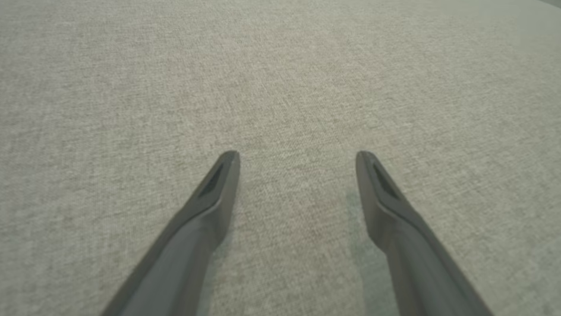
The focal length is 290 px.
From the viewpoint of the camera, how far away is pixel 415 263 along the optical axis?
66 mm

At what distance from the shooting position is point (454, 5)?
300 millimetres

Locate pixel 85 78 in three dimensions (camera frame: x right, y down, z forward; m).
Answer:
(-0.096, -0.039, 0.140)

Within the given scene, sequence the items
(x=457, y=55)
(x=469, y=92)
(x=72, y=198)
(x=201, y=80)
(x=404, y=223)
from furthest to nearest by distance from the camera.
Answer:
1. (x=457, y=55)
2. (x=469, y=92)
3. (x=201, y=80)
4. (x=72, y=198)
5. (x=404, y=223)

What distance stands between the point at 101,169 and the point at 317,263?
85 millimetres

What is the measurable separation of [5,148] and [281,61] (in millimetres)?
133

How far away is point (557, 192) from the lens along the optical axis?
0.126 metres

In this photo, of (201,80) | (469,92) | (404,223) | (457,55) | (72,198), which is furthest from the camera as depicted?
(457,55)

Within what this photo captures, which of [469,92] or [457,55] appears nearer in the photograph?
[469,92]

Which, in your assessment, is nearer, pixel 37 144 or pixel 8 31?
pixel 37 144

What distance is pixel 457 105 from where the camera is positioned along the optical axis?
159mm

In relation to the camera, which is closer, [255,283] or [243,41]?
[255,283]

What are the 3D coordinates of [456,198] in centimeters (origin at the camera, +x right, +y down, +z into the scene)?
(7.2, 1.7, 11.7)

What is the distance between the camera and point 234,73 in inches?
6.13

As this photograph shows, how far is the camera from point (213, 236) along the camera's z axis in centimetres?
8.1

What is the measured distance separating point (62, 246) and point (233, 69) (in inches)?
4.34

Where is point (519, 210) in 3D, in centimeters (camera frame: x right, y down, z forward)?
(10.1, 2.2, 11.7)

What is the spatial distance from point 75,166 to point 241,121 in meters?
0.066

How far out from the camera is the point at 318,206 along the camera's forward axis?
10.7 centimetres

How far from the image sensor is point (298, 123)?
0.134 m

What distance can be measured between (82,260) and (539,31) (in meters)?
0.413

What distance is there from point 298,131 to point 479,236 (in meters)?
0.083

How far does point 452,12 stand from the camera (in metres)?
0.277
